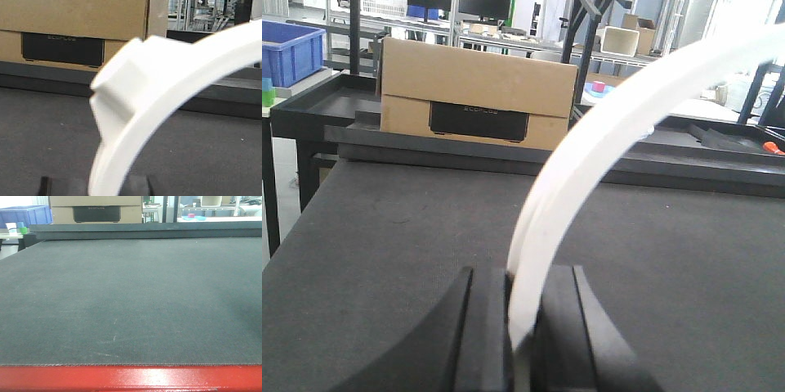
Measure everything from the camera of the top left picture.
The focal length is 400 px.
What's the distance from my viewpoint to the spot at (84, 102)?
A. 1.014m B. 1.598m
A. 1.014m
depth from camera for the spot at (140, 180)
A. 0.173m B. 0.110m C. 0.273m
B. 0.110m
Give me the difference in range between the spot at (26, 171) and the spot at (237, 39), the first being farther.
A. 0.265m B. 0.410m C. 0.633m D. 0.978m
C. 0.633m
